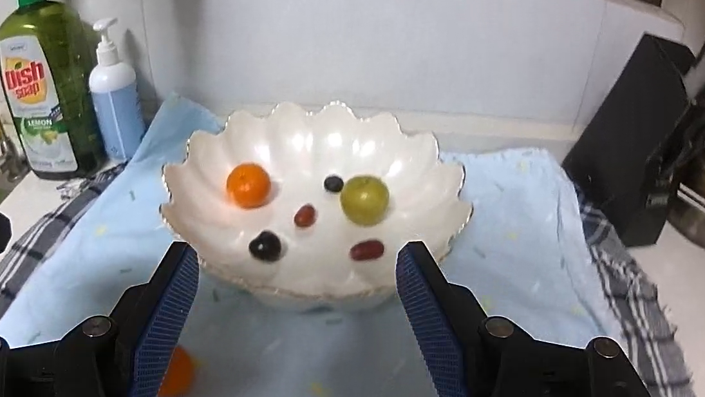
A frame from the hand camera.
Measured from the camera, the black knife block is 35.2 cm away.
The z-distance from the camera to the tap @ (7, 160) is 46.1 cm.
The breadth of the orange @ (246, 184) is about 4.6 cm.
